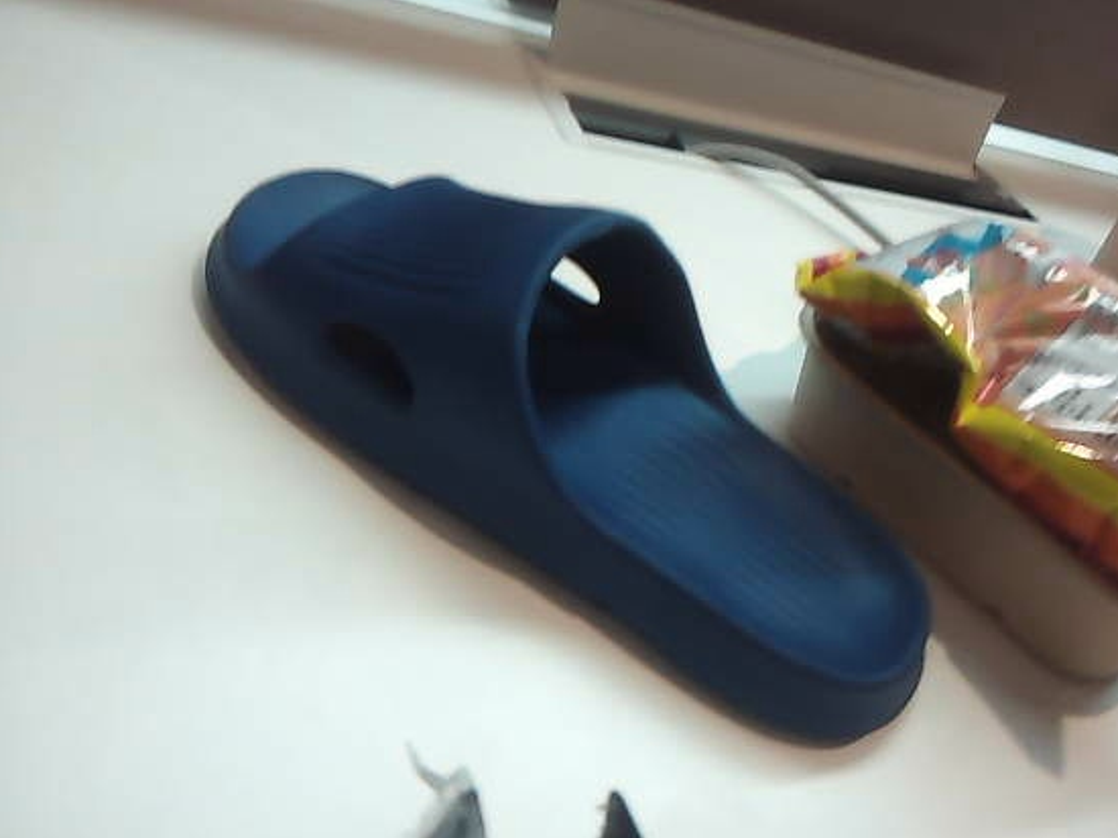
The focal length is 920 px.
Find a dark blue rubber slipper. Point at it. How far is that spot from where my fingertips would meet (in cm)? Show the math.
Where the fingertips would meet: pixel (539, 826), depth ≈ 9.5 cm
Dark blue rubber slipper: pixel (574, 424), depth ≈ 29.1 cm
Ahead = object depth − fingertip depth = 29.1 − 9.5 = 19.6 cm
Right of the fingertips ≈ -0.8 cm
Down from the fingertips ≈ -4.8 cm
Straight-line distance = √(ahead² + right² + down²) = √(19.6² + (-0.8)² + (-4.8)²) = 20.2 cm
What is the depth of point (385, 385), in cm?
27.0
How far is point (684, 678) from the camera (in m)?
0.264
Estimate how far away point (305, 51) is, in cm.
49.2
